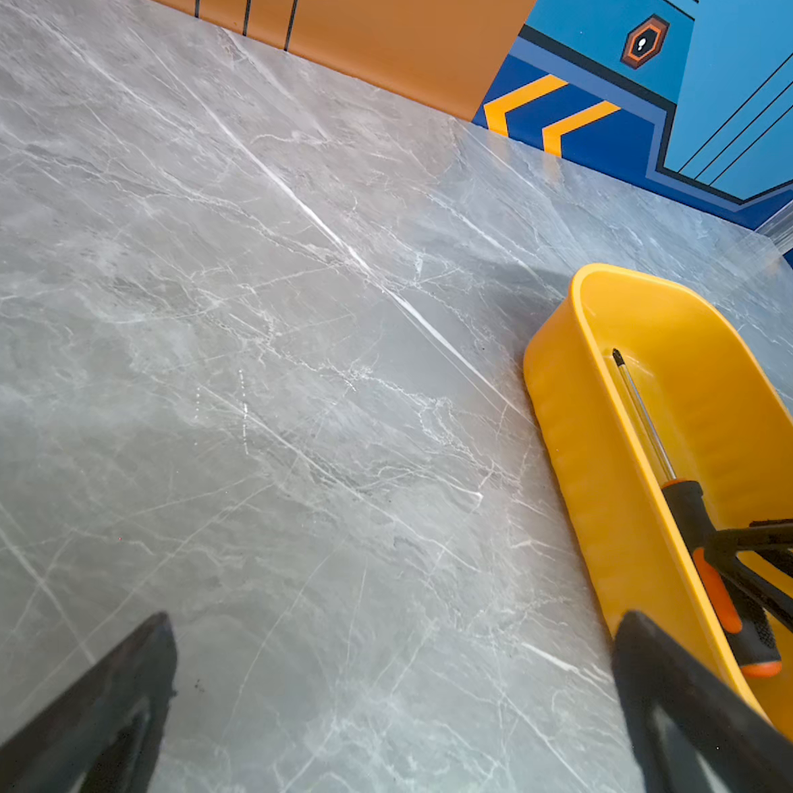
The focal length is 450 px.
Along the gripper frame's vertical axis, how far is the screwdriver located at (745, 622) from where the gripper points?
Move the gripper 128 mm down.
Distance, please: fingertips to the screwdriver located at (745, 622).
Around 247 mm, I'd say.
